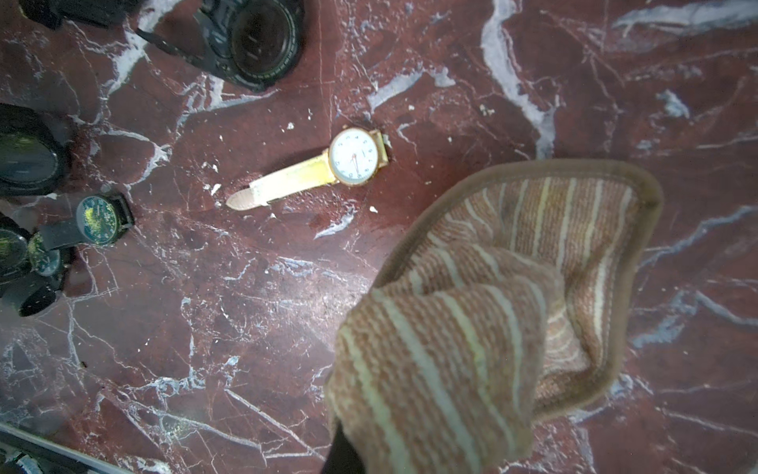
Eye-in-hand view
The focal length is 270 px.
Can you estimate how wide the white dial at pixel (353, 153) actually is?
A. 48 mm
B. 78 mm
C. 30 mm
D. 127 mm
C
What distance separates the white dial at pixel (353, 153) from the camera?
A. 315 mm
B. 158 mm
B
